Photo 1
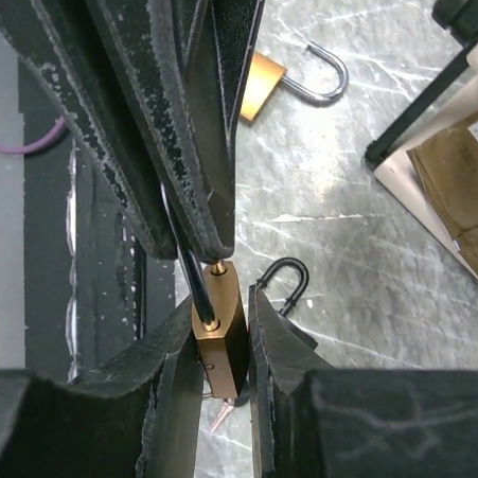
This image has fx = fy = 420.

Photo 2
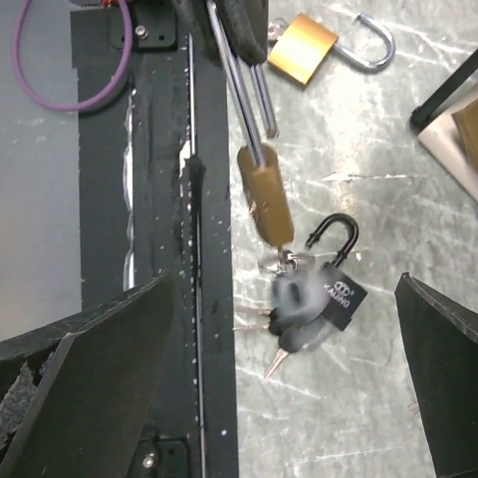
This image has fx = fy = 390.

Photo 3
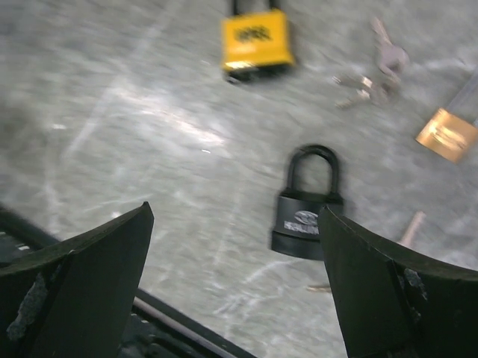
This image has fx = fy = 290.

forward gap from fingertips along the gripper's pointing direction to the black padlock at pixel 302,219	38 mm
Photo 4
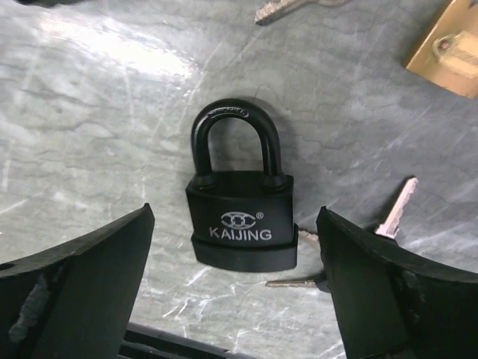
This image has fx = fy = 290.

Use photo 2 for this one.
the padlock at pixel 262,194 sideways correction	5 mm left
